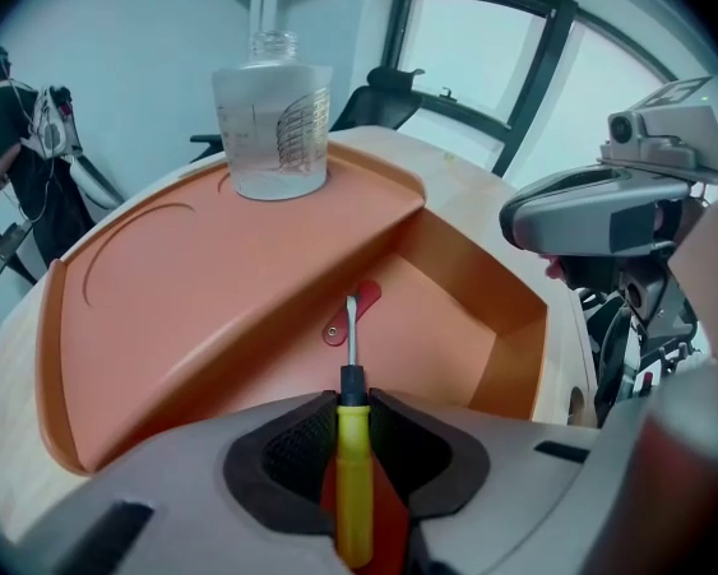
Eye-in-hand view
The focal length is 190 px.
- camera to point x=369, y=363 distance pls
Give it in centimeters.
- Point x=369, y=363 has a depth from the camera of 11.9 centimeters.
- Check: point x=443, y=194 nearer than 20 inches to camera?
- yep
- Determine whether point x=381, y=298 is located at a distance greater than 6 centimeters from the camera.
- yep
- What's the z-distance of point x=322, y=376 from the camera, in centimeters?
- The distance between the lens and point x=322, y=376 is 10.9 centimeters.
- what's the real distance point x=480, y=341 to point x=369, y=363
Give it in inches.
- Measured in 3D, the distance from point x=480, y=341 to point x=369, y=363 is 3.9 inches.
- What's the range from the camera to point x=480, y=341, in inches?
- Seen from the camera, point x=480, y=341 lies at a depth of 5.8 inches.
